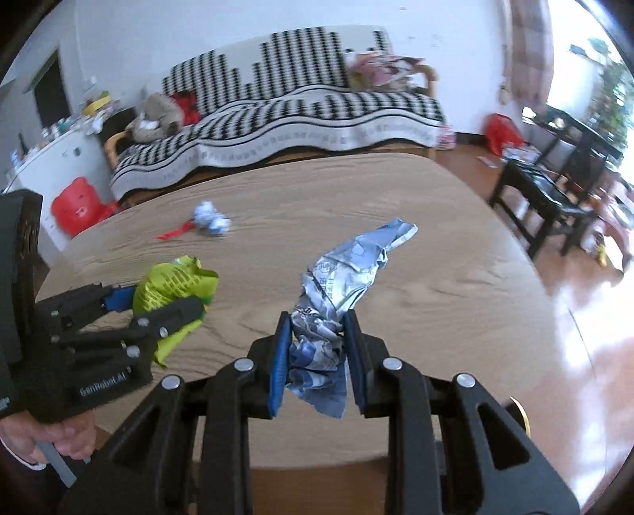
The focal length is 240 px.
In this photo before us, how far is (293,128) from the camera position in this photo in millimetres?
851

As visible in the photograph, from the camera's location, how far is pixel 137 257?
35.6 cm

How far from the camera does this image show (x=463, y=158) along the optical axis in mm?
1419

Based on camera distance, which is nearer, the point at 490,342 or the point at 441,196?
the point at 490,342

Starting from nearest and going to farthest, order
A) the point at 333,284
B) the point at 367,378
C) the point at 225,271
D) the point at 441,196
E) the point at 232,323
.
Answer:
1. the point at 367,378
2. the point at 333,284
3. the point at 232,323
4. the point at 225,271
5. the point at 441,196

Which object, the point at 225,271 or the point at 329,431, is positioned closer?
the point at 329,431

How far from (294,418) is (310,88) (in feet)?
4.77

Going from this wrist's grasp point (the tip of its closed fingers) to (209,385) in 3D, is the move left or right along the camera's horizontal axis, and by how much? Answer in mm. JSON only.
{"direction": "left", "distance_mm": 38}

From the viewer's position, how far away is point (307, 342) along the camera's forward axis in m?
0.11

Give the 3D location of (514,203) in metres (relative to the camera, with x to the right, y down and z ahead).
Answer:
(1.127, -0.317, 1.023)

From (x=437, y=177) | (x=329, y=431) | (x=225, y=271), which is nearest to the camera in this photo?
(x=329, y=431)

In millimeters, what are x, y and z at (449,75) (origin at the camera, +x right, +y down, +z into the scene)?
(976, -1365, 1214)

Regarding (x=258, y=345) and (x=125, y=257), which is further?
(x=125, y=257)

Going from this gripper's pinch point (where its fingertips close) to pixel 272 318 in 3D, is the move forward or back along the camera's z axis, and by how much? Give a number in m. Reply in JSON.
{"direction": "forward", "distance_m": 0.118}

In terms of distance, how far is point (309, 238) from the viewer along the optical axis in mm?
326

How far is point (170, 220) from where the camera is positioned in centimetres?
42.3

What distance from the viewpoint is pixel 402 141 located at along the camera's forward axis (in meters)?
0.89

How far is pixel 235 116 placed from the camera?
2.990 feet

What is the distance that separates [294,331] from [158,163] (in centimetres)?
114.8

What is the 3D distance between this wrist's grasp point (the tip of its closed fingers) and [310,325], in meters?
0.02

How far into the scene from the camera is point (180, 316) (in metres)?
0.13

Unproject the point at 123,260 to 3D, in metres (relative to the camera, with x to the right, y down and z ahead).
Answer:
(-0.376, 0.004, 0.358)

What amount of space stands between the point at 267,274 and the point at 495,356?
0.27m

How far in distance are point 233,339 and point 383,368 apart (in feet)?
0.65

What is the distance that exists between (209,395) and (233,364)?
0.59 inches

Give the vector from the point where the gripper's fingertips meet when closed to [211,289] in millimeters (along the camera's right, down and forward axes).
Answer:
(-72, -16, 23)

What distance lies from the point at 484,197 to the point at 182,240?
1391 millimetres
